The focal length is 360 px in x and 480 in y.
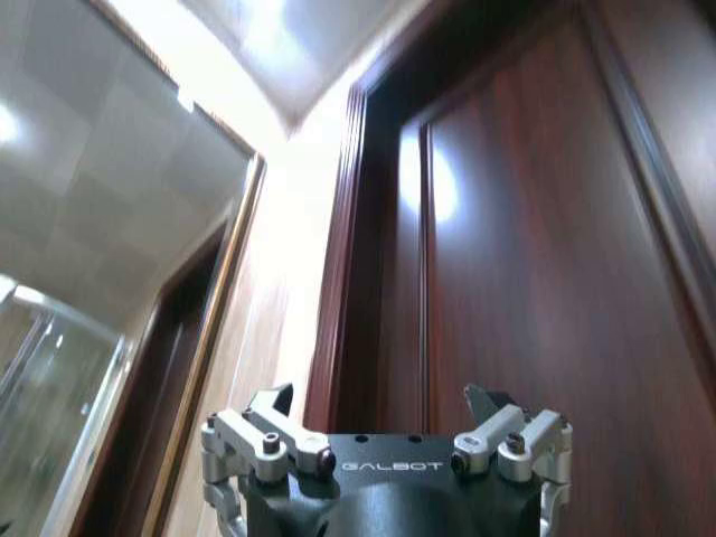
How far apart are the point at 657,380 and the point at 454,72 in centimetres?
74.6

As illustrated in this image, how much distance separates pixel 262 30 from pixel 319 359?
958 millimetres

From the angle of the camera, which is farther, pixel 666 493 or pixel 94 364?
pixel 94 364

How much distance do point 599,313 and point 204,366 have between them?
0.842 m

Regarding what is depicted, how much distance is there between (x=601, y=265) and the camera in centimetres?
51.8

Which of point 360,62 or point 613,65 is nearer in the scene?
point 613,65

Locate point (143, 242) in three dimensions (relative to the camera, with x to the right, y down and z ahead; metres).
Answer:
(-1.070, -0.126, 1.776)

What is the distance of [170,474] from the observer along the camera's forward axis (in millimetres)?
784

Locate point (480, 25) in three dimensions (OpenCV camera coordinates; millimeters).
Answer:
(298, -472, 905)

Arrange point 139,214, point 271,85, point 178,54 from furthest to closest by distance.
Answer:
point 139,214 > point 271,85 > point 178,54

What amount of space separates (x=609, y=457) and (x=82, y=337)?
2577 mm

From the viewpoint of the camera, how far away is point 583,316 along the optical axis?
509 millimetres

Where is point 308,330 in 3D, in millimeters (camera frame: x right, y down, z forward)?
(-124, 95, 850)

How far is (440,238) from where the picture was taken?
2.550ft

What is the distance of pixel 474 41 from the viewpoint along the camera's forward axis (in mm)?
927

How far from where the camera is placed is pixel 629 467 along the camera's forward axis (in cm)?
41.0

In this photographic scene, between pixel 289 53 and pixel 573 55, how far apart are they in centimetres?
92.9

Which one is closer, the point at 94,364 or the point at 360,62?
the point at 360,62

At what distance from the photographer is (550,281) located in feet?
1.849

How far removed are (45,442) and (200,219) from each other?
1315mm

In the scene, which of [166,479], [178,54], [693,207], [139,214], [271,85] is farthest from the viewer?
[139,214]

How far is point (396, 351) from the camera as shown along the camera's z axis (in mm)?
737

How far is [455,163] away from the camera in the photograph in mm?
836
